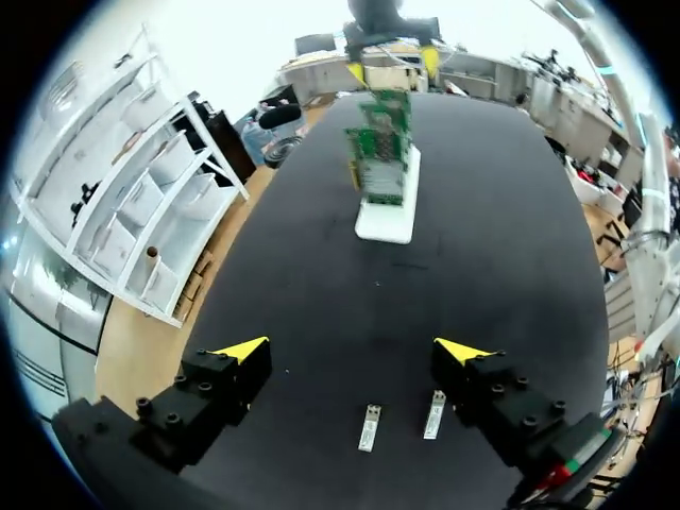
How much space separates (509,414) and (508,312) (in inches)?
9.58

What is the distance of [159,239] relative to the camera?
50.98 inches

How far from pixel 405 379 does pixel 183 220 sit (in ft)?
6.375

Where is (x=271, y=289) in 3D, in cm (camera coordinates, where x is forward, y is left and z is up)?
(31.0, 11.5, -4.3)

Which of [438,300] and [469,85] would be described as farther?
[469,85]

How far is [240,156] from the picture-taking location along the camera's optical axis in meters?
1.654

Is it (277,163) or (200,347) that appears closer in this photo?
(200,347)

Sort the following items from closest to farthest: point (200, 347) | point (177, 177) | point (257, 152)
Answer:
point (200, 347), point (177, 177), point (257, 152)

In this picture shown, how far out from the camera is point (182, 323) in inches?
46.00

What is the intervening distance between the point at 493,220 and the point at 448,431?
304 millimetres

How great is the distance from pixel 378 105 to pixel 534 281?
325mm

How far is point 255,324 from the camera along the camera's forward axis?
28.6 centimetres

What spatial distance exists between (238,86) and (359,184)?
8.136 feet

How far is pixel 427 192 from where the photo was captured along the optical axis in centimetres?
34.7

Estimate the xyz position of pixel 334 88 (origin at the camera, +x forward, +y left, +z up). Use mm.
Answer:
(2581, 238, 2520)

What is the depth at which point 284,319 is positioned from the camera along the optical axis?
28.3 cm

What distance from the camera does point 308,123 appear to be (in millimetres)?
2218

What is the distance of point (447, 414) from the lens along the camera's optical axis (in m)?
0.186

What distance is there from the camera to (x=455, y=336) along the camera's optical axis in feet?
0.758

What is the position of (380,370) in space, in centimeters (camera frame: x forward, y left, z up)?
(23.0, -3.5, -12.5)

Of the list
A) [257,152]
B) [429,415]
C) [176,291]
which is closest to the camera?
[429,415]

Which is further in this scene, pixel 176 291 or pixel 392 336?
pixel 176 291

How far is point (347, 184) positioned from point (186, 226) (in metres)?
1.623
